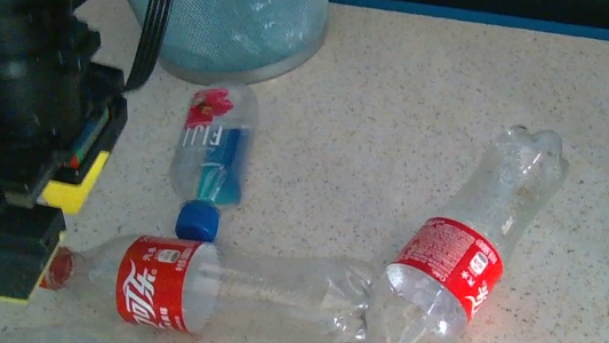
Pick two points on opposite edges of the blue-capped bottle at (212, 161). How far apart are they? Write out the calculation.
Real span ≈ 5.7 cm
Endpoints: (175, 153), (244, 168)
Span in the image = √((244 - 175)² + (168 - 153)²) = 71 px
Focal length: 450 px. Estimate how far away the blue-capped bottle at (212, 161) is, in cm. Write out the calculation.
Distance = focal length · real span / span in the image = 450 · 5.7 / 71 = 36.1 cm
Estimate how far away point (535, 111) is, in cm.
44.0
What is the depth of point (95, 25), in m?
0.57
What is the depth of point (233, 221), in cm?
37.8
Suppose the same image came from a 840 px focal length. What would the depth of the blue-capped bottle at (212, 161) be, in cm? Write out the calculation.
Distance = focal length · real span / span in the image = 840 · 5.7 / 71 = 67.4 cm
